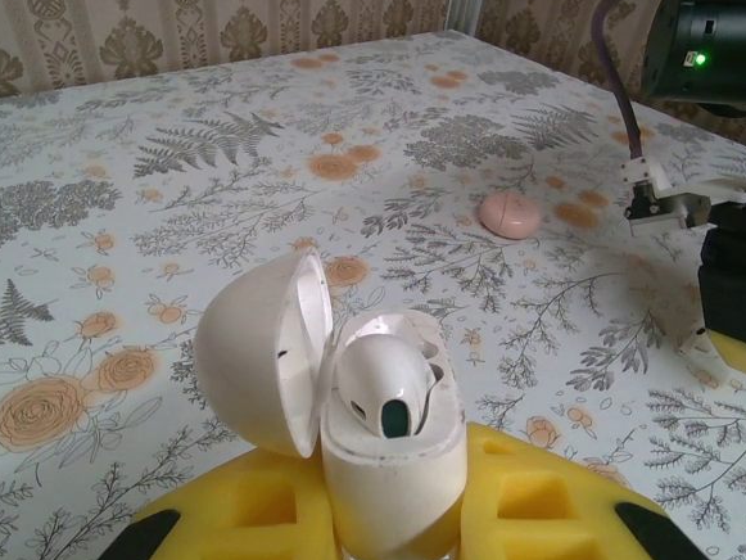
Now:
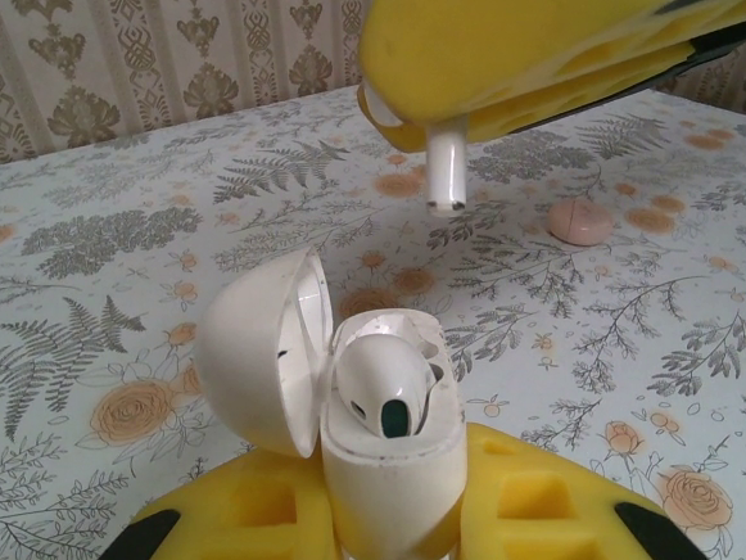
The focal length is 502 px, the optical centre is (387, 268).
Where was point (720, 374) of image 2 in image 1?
[631, 369]
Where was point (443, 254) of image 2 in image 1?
[377, 243]
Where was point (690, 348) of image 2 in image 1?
[605, 344]
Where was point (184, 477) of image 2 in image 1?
[100, 483]
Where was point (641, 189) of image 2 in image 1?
[569, 183]
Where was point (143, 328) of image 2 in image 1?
[51, 317]
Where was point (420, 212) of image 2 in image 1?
[355, 197]
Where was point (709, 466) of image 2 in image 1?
[616, 458]
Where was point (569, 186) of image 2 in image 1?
[502, 177]
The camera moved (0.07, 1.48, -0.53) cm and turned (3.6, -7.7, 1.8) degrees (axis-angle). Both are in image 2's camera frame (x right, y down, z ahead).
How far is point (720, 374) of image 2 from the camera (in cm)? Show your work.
In image 1: (631, 369)
Lens distortion: small
Without the rotation = (631, 369) rotated by (-3.6, 7.7, -1.8) degrees = (729, 402)
Disparity in y = 402 - 374 = 28 px
Pixels from centre = 402 - 268 = 134 px
Depth = (focal length * move down - pixels from centre * move ahead) / disparity = (502 * 1.48 - 134 * (-0.53)) / 28 = (742.96 - (-71.02)) / 28 = 813.98 / 28 = 29.1 cm
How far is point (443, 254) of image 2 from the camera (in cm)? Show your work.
In image 1: (377, 243)
Lens distortion: small
Without the rotation = (377, 243) rotated by (-3.6, 7.7, -1.8) degrees = (444, 274)
Disparity in y = 274 - 254 = 20 px
Pixels from centre = 274 - 268 = 6 px
Depth = (focal length * move down - pixels from centre * move ahead) / disparity = (502 * 1.48 - 6 * (-0.53)) / 20 = (742.96 - (-3.18)) / 20 = 746.14 / 20 = 37.3 cm
